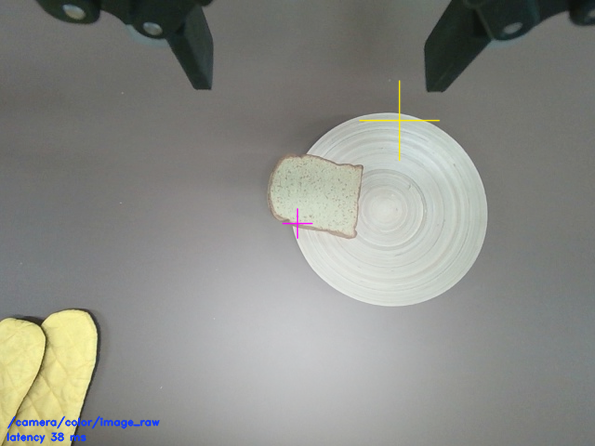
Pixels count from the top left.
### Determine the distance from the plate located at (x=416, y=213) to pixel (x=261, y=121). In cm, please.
Going straight from the plate located at (x=416, y=213) to pixel (x=261, y=121) covers 29.7 centimetres.

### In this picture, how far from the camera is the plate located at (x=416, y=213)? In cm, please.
The photo places the plate located at (x=416, y=213) at a depth of 57.5 centimetres.

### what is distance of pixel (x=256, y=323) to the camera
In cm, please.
The photo places pixel (x=256, y=323) at a depth of 55.9 centimetres.

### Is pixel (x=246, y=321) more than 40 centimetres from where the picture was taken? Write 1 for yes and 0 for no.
1

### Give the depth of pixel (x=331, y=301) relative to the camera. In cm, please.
From the viewpoint of this photo, pixel (x=331, y=301) is 56.6 centimetres away.

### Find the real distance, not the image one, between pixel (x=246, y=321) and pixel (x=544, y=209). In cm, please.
Measured in 3D, the distance from pixel (x=246, y=321) to pixel (x=544, y=209) is 51.3 centimetres.

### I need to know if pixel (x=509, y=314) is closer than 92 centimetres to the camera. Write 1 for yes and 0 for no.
1

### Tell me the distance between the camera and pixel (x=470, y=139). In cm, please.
Pixel (x=470, y=139) is at a depth of 60.4 centimetres.

